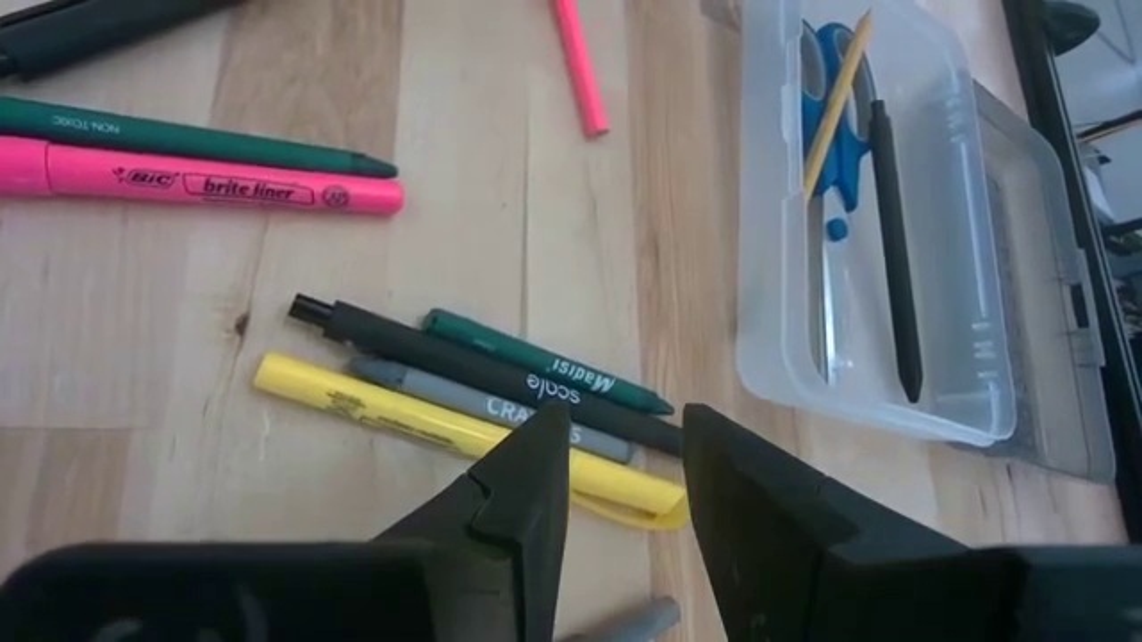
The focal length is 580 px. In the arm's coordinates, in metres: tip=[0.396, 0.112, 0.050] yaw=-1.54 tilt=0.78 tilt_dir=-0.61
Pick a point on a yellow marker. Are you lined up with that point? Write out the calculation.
Yellow marker: pixel (446, 428)
Where the gripper would land if it went straight down: (489, 438)
Offset right in the image ≈ -0.015 m
Offset up in the image ≈ 0.001 m
Image right, in the arm's axes = (cos(yaw), sin(yaw)) = (cos(-1.54), sin(-1.54)) = (0.031, -1.000)
Image up, in the arm's axes = (-sin(yaw), cos(yaw)) = (1.000, 0.031)
Move = offset right * image right + offset up * image up = -0.015 * (0.031, -1.000) + 0.001 * (1.000, 0.031) = (0.001, 0.015) m
New position = tip + move = (0.396, 0.112) + (0.001, 0.015) = (0.397, 0.127) m
Distance to move = sqrt(0.001^2 + 0.015^2) = 0.015 m
Lined up (within 0.02 m)? 0.015 < 0.02, so yes
